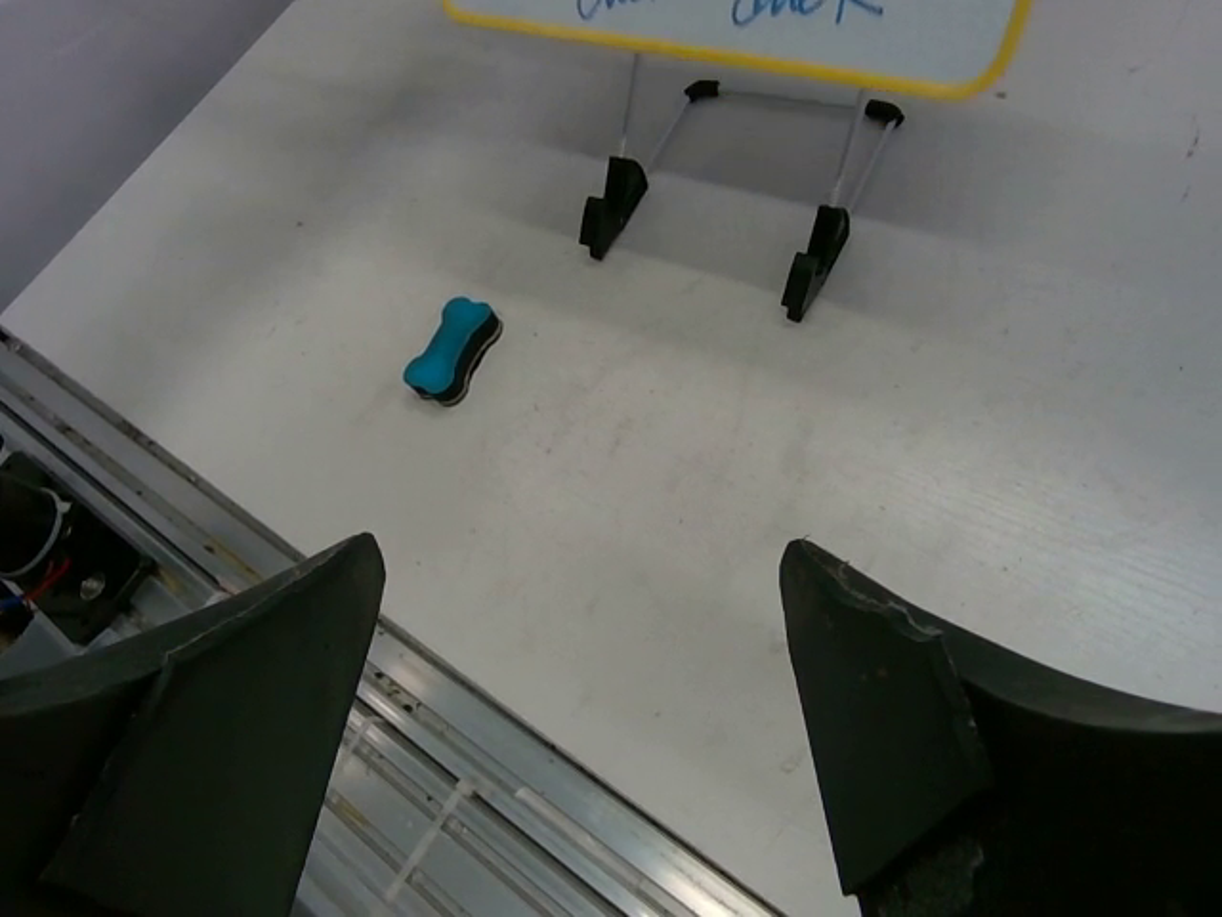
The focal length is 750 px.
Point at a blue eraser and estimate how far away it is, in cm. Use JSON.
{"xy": [440, 373], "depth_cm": 48.0}
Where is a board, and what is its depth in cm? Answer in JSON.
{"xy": [940, 48], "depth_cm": 30.9}
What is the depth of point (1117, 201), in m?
0.419
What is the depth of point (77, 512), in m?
0.533
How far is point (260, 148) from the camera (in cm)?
68.6
